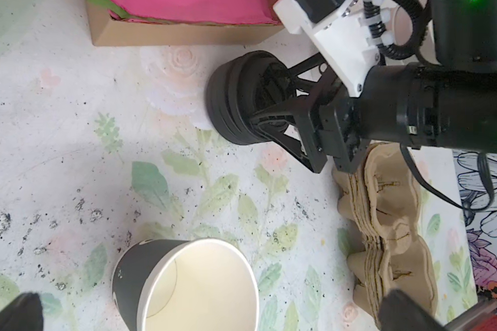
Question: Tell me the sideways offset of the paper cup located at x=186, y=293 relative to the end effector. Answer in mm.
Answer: It comes to 26 mm left.

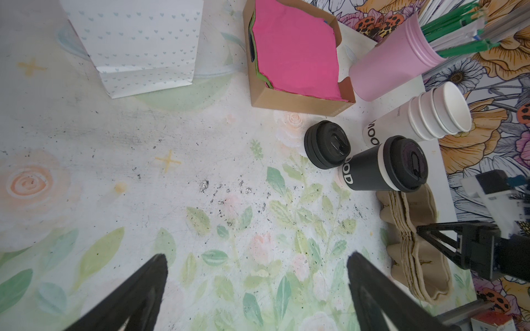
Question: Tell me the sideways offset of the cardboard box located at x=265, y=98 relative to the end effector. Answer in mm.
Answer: It comes to 11 mm right.

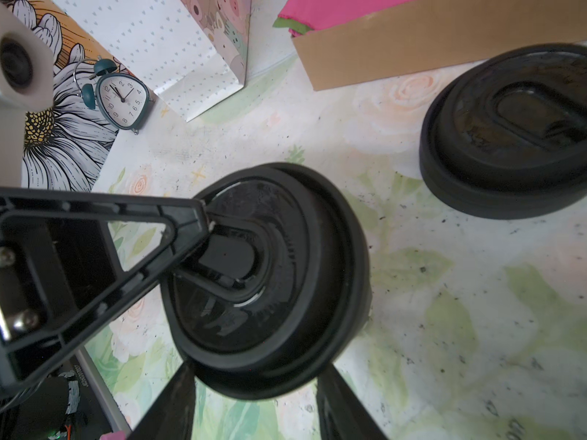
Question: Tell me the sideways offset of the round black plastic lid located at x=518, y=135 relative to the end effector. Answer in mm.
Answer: It comes to 134 mm right.

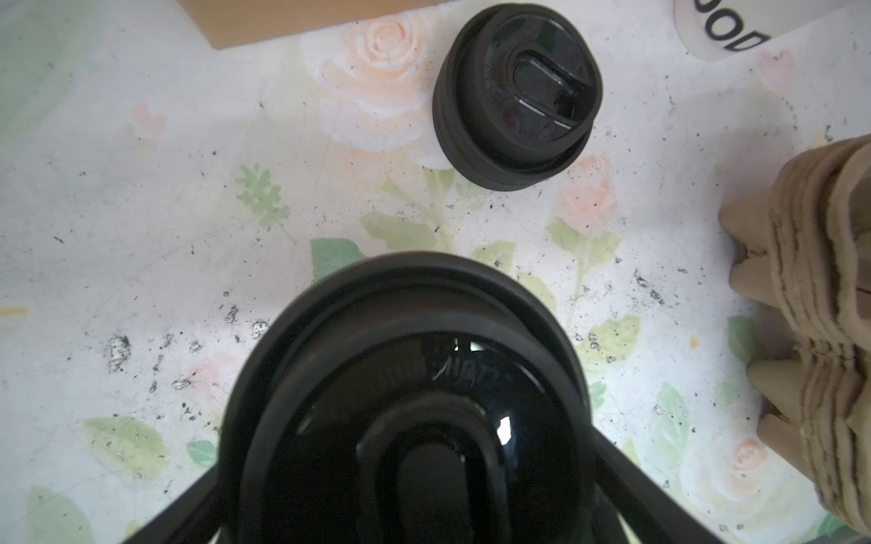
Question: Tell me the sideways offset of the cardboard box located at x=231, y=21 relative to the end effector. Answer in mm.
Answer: It comes to 95 mm left.

